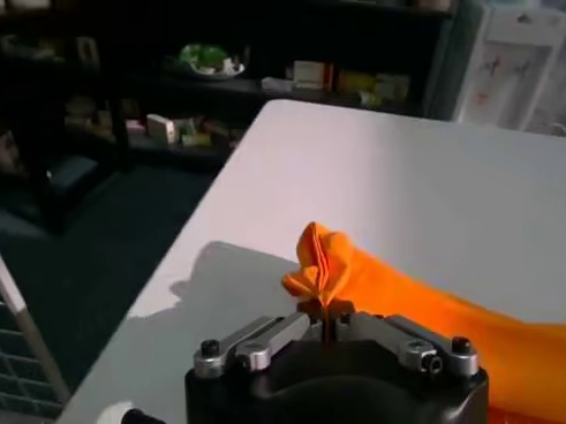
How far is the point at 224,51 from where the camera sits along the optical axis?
166.6cm

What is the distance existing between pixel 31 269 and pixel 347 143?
1.305m

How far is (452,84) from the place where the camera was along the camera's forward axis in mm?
1459

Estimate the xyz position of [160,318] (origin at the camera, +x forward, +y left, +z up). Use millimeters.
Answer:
(263, 83, -73)

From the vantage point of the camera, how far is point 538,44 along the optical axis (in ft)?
4.080

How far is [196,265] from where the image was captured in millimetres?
307

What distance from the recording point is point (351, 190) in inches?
16.10

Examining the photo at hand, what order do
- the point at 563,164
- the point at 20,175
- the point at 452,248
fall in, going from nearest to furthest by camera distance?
the point at 452,248 < the point at 563,164 < the point at 20,175

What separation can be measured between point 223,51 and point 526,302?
162.9 centimetres

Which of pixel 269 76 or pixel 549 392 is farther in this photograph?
pixel 269 76

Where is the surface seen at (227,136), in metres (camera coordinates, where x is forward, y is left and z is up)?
(1.969, 0.280, 0.385)

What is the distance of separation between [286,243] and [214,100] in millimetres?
1762

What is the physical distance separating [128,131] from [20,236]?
71.9cm

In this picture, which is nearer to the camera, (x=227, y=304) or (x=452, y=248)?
(x=227, y=304)

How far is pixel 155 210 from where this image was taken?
64.87 inches

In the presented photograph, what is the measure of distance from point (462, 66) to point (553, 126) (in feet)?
2.303

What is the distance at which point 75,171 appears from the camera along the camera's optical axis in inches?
70.93

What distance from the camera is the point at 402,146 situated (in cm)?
50.2

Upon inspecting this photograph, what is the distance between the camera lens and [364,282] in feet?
0.853

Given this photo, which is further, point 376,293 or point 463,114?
point 463,114

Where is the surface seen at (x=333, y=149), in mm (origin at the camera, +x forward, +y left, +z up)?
(487, -65, 80)

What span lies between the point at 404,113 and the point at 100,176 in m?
1.386

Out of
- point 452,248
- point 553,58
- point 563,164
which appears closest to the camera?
point 452,248
